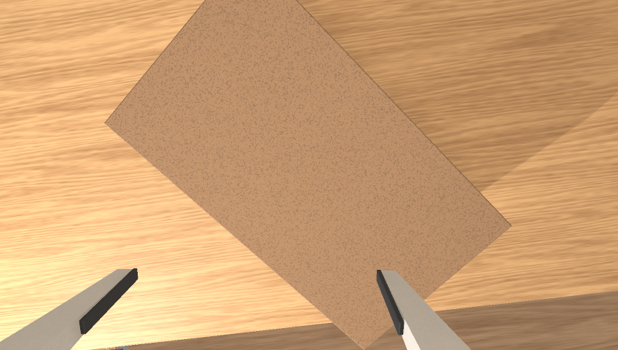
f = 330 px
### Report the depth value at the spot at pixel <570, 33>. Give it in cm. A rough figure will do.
29

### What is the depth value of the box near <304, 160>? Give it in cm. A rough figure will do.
22

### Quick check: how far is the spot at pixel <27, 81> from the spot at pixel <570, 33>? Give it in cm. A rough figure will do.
50

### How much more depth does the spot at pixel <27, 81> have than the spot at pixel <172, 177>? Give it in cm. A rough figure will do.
8

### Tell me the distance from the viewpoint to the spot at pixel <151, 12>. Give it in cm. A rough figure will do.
29

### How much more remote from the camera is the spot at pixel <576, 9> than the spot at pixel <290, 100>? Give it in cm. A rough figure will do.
8

